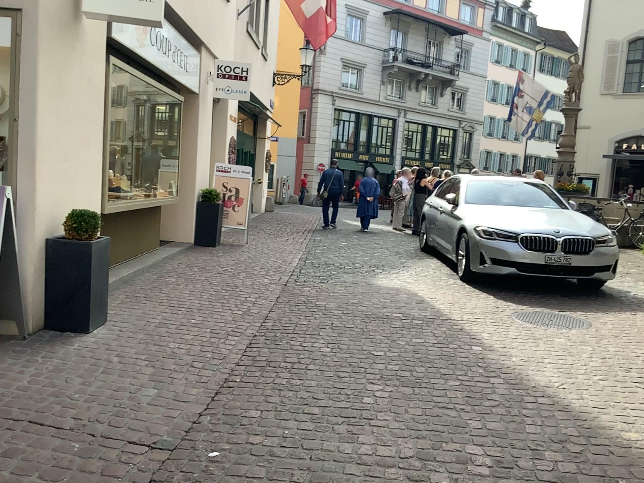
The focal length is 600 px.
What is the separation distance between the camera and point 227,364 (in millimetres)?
4070

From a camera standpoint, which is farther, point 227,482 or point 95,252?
point 95,252

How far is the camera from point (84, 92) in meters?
4.68

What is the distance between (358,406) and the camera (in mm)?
3434

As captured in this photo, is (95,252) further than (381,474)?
Yes

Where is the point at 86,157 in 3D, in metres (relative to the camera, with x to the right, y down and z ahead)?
(-1.91, -0.68, 4.84)

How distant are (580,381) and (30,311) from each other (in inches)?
151

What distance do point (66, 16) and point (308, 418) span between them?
10.8 feet

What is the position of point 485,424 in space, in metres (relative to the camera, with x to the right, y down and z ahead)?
(0.89, 0.99, 3.24)

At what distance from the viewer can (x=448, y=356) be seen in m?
4.43

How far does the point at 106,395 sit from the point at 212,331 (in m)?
1.46

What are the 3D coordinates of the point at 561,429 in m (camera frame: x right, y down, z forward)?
(1.28, 1.00, 3.19)

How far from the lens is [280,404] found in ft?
11.3

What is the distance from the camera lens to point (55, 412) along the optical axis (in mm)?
3112

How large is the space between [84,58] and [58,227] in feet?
4.32

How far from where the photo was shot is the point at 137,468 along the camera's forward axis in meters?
2.66

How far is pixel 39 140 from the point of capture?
4.18m

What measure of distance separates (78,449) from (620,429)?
2.77 meters

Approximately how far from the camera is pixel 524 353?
4.53m

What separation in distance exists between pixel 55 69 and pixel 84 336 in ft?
6.35
